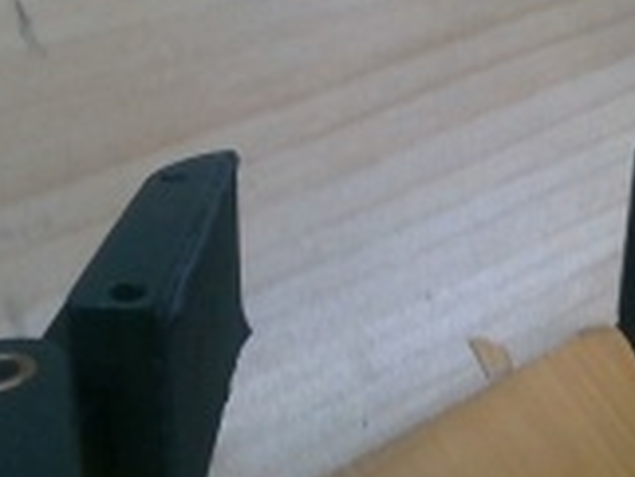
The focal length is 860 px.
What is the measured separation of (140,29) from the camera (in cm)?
19.2

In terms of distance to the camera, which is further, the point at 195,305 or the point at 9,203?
the point at 9,203

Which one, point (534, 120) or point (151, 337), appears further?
point (534, 120)

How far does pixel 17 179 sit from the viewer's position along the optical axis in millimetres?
171

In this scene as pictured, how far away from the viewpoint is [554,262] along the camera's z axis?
0.18m

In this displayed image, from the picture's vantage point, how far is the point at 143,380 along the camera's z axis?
7.4cm

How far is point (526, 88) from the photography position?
0.20 m

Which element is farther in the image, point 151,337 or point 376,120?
point 376,120

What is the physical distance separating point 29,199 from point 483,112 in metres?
0.10

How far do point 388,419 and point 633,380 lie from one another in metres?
0.05

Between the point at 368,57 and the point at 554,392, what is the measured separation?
0.09 m

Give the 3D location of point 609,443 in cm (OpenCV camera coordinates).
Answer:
(5.3, 3.7, 15.6)

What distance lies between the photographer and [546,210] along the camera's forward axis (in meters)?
0.19

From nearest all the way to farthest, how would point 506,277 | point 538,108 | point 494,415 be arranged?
point 494,415 → point 506,277 → point 538,108

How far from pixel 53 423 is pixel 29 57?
0.452ft

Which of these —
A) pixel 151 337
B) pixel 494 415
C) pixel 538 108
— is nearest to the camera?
pixel 151 337

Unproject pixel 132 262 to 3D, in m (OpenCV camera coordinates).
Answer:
(-0.017, 0.002, 0.080)

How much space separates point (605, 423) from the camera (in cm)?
15.7

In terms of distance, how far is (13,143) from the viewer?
0.17 metres

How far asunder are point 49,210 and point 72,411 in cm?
11.0

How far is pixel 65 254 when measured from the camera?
6.52 inches

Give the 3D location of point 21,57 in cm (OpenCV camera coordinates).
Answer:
(-6.4, -3.9, 18.4)

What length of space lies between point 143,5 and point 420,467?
118 millimetres
